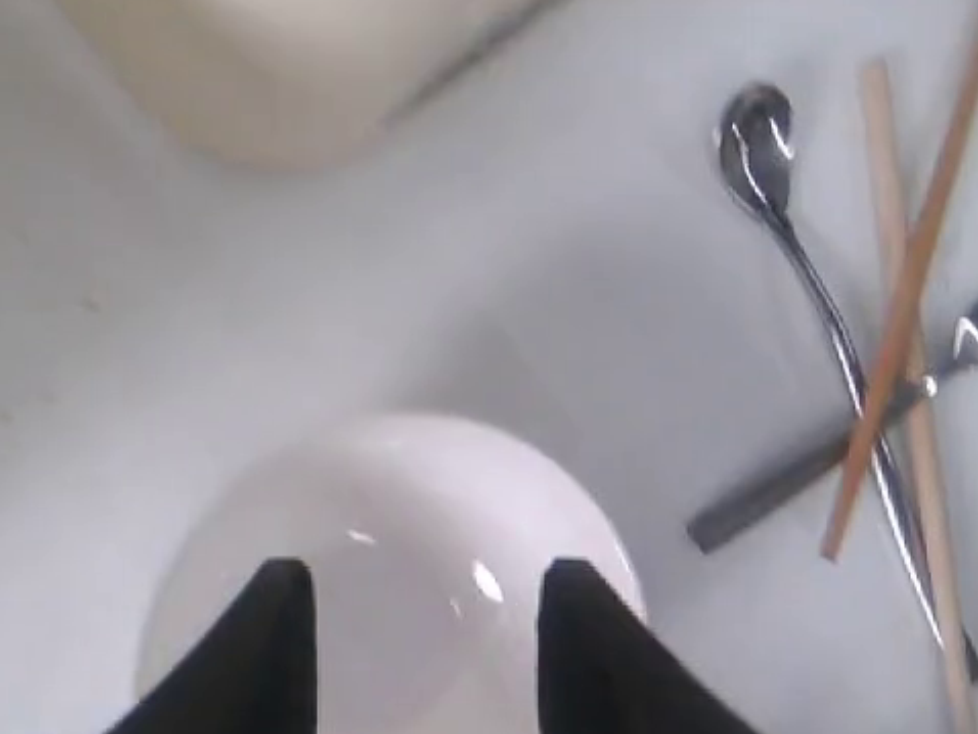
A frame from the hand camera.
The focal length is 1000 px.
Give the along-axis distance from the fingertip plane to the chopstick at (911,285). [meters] about 0.217 meters
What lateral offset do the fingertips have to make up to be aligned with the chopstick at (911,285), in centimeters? right 16.0 centimeters
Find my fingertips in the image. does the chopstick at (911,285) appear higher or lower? higher
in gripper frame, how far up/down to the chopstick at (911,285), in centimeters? down 2.0 centimeters
